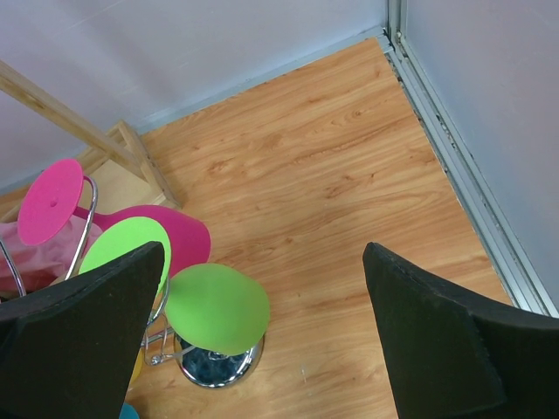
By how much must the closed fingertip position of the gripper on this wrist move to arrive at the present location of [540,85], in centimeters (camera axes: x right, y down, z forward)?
(27.3, -14.3, 19.2)

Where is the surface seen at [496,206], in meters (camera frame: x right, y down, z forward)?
(0.342, -0.001, 0.524)

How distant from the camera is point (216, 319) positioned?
0.284 m

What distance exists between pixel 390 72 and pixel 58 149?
73.1 cm

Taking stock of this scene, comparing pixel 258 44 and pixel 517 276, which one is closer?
pixel 517 276

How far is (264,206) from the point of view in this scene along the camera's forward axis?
23.31 inches

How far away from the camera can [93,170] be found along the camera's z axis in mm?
735

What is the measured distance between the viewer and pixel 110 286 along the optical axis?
103 mm

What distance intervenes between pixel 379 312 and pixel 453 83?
20.83 inches

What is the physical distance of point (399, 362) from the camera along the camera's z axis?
0.109 m

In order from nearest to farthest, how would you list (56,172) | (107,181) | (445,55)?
(56,172)
(445,55)
(107,181)

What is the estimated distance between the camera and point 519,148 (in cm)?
41.7

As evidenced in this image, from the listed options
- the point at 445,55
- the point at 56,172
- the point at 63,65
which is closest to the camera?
the point at 56,172

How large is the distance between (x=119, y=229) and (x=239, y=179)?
39.3cm

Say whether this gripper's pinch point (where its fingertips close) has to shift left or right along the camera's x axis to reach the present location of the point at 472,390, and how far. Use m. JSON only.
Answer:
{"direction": "right", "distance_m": 0.047}

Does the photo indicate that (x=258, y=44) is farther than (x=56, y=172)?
Yes

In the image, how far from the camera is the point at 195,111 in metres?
0.723

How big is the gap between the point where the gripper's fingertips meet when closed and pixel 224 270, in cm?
17.2

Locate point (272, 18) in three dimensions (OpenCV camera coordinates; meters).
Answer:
(-0.009, -0.340, 0.608)

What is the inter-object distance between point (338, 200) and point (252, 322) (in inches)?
11.54

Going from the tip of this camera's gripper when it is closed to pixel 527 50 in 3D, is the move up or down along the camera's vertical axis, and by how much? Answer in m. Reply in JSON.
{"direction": "up", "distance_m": 0.179}

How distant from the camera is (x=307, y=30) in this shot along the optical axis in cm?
64.5

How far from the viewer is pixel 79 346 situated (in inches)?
3.44

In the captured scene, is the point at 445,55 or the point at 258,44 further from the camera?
the point at 258,44

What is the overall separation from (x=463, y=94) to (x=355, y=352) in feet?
1.371

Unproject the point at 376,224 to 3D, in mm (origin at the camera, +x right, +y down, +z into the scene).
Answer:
(154, 27, 523)

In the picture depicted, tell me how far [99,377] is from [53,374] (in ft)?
0.074
